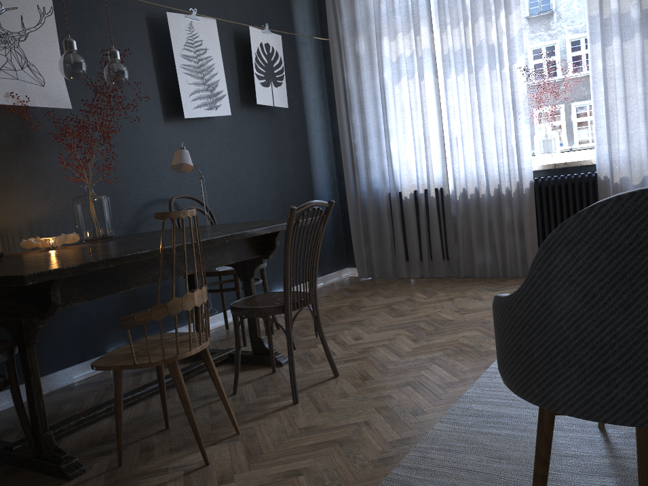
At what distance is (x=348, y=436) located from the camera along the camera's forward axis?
210 cm

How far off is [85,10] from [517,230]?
3278 millimetres

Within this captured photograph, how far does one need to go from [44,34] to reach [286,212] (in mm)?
2307

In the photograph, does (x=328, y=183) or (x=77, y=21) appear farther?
(x=328, y=183)

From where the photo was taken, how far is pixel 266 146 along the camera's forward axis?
471 cm

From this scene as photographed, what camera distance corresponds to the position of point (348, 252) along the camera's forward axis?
5.63 meters

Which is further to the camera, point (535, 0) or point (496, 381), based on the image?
point (535, 0)

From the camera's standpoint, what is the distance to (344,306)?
4.30 metres

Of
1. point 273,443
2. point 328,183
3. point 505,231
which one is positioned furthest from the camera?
point 328,183

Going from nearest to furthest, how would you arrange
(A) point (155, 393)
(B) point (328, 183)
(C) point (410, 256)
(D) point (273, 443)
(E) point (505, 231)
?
(D) point (273, 443), (A) point (155, 393), (E) point (505, 231), (C) point (410, 256), (B) point (328, 183)

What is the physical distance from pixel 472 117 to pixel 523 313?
11.8 feet

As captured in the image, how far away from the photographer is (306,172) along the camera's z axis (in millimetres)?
5173

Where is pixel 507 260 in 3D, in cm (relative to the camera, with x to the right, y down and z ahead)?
(141, 13, 464)

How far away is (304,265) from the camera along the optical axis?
8.40 feet

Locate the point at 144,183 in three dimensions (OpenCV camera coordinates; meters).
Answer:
(-1.09, -0.36, 3.66)

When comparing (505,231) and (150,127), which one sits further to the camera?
(505,231)

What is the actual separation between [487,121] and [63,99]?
2997 millimetres

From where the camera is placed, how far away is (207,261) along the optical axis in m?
2.66

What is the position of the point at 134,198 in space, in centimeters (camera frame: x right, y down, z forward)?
(-114, -27, 359)

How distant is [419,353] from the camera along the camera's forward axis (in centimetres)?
297

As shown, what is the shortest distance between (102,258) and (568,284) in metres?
1.40

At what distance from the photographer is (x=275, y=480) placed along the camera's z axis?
184cm

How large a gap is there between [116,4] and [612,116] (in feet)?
10.8
